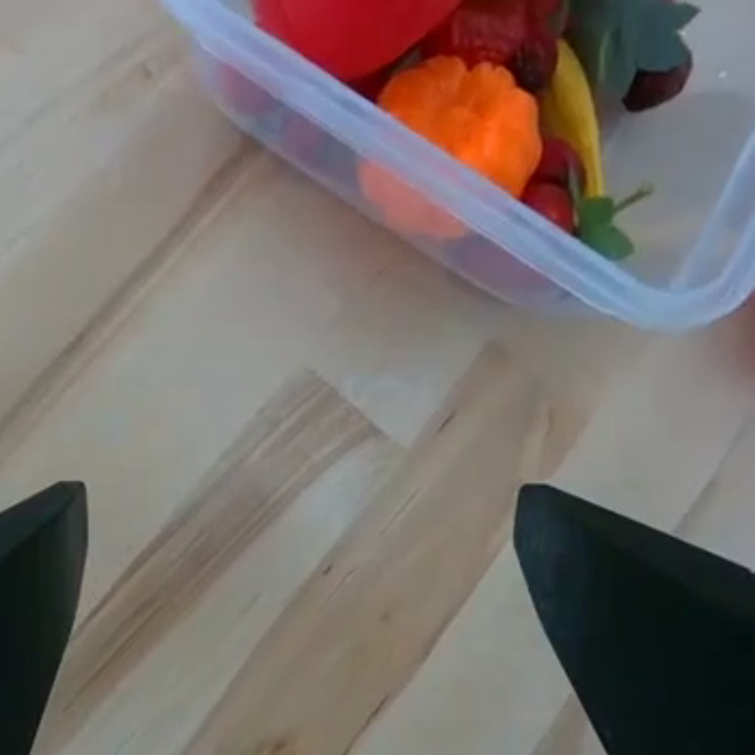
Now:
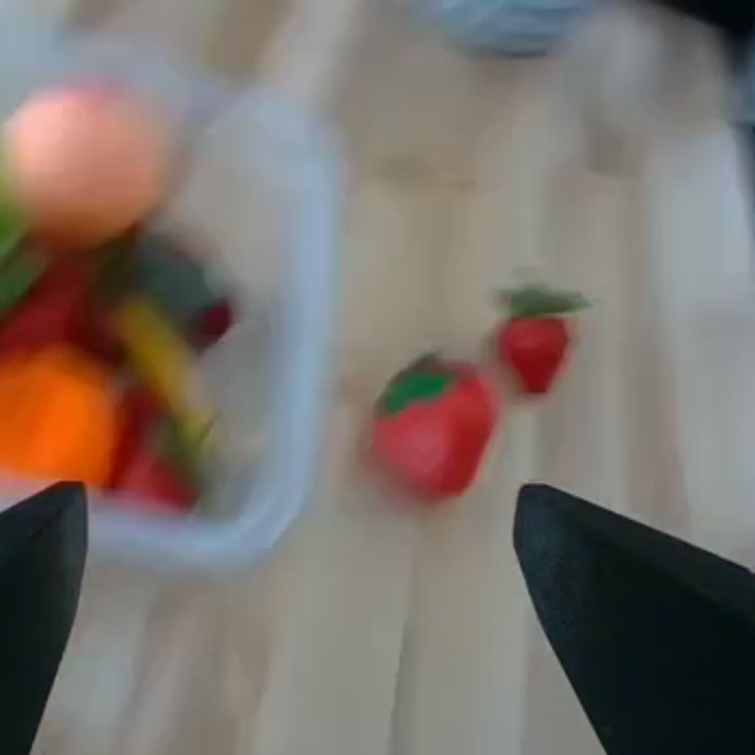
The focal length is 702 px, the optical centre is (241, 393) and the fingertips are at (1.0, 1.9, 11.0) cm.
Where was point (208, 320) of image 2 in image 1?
[639, 89]
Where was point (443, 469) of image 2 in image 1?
out of view
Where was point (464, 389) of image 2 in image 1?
out of view
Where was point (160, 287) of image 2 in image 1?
[625, 24]
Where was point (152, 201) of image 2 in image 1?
out of view
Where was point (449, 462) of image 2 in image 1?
out of view
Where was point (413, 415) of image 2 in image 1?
out of view
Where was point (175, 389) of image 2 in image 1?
[590, 151]
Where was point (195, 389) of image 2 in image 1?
[598, 160]
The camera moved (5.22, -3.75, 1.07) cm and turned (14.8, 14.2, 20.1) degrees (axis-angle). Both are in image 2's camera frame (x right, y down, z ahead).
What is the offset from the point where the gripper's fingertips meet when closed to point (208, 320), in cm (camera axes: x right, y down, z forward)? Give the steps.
Match in image 1: (639, 89)
Lens distortion: small
With the camera's turn undone = (639, 89) rotated by (-14.8, -14.2, -20.1) degrees = (338, 230)
Shift in x = 338 − 208 = 130 px
Pixels from centre = 338 − 241 = 97 px
Depth = (focal length × move right − pixels from centre × move ahead) / shift = (702 × 5.22 − 97 × 1.07) / 130 = (3664.44 − 103.79) / 130 = 3560.65 / 130 = 27.4 cm
Right of the camera = (x − centre x) × depth / focal length = (208 − 241) × 27.4 / 702 = -1.3 cm
Down from the camera = (y − centre y) × depth / focal length = (320 − 393) × 27.4 / 702 = -2.8 cm
Offset = (right, down, depth) − fingertips = (-1.3, -2.8, 27.4) − (1.0, 1.9, 11.0) = (-2.3, -4.7, 16.4) cm
Would closing now pinch that exact spot? no
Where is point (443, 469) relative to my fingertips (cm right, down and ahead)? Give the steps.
Match in image 1: out of view, so can't triangulate
Depth by eye ≈ 25.2 cm
Right of the camera = (x − centre x) × depth / focal length = (443 − 241) × 25.2 / 702 = 7.3 cm
Down from the camera = (y − centre y) × depth / focal length = (469 − 393) × 25.2 / 702 = 2.7 cm
Offset = (right, down, depth) − fingertips = (7.3, 2.7, 25.2) − (1.0, 1.9, 11.0) = (6.3, 0.8, 14.2) cm
Would closing now pinch that exact spot? no
